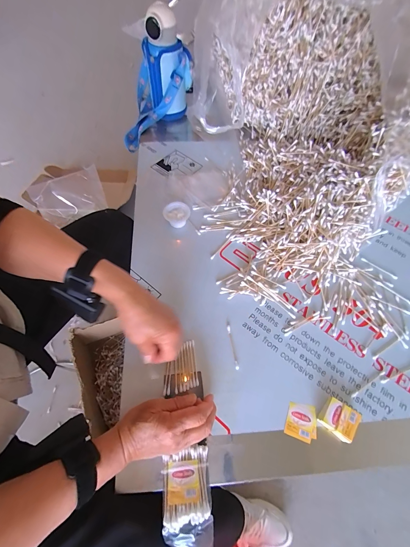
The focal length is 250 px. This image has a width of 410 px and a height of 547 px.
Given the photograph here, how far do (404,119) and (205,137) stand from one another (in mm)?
413

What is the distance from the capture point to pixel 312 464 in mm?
340

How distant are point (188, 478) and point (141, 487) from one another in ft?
0.22

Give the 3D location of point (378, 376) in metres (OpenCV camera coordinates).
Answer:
(0.280, 0.167, 0.395)

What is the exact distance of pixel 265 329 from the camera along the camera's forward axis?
434 millimetres

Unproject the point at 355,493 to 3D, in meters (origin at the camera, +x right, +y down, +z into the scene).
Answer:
(0.422, 0.619, 0.669)

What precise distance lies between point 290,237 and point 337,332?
0.19m

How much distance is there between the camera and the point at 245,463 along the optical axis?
0.34 meters

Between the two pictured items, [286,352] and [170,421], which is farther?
[286,352]

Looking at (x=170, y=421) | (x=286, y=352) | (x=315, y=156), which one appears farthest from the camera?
(x=315, y=156)

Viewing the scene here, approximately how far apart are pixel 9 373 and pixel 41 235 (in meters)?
0.18

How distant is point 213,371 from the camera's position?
1.303 feet

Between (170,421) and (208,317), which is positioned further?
(208,317)

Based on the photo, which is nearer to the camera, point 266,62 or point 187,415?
point 187,415

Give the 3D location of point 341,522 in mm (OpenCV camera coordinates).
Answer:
(367, 671, 638)

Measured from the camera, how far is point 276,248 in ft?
1.62

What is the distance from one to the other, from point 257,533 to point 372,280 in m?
0.64

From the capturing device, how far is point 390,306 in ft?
1.49

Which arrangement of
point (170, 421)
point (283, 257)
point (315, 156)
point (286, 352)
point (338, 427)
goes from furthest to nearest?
point (315, 156) → point (283, 257) → point (286, 352) → point (338, 427) → point (170, 421)

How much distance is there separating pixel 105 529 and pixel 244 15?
867 mm

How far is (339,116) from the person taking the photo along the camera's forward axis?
59.4 centimetres

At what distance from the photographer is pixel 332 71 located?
566 millimetres

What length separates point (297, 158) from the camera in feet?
1.80
